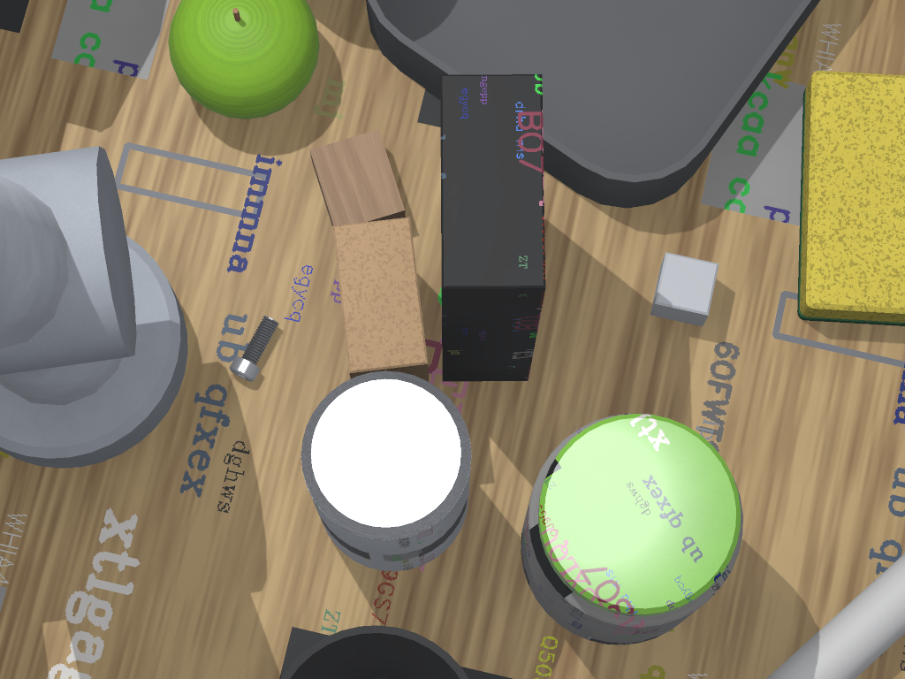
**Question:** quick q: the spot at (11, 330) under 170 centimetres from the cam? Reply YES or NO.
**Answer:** YES

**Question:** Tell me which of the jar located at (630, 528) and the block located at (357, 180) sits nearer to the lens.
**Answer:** jar

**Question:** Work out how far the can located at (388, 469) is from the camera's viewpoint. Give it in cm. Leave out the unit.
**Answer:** 83.5

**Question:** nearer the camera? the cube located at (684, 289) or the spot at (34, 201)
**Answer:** spot at (34, 201)

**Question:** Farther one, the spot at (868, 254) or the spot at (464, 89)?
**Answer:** spot at (868, 254)

